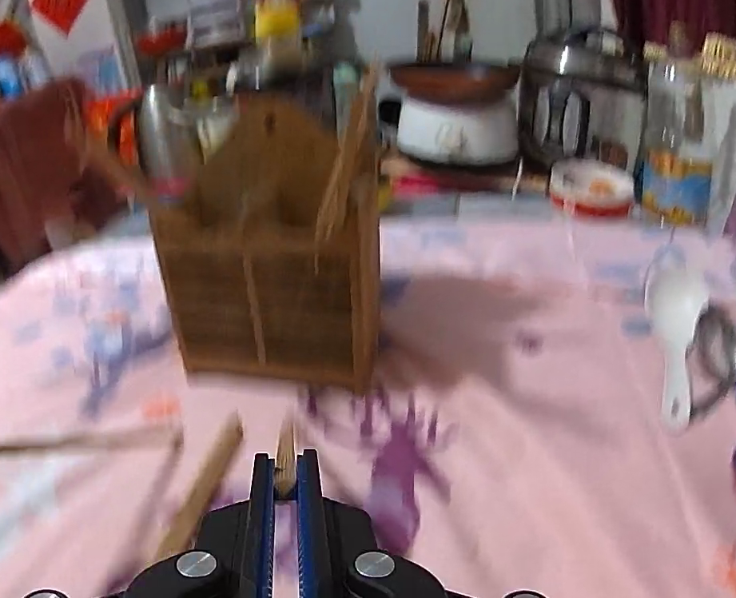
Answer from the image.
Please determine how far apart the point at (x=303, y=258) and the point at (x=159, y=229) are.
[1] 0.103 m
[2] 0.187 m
[1]
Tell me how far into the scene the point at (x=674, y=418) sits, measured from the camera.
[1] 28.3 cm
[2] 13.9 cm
[1]
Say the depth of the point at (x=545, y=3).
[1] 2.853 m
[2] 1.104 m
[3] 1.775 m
[3]
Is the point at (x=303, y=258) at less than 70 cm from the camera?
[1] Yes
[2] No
[1]
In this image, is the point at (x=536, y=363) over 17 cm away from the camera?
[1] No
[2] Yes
[2]
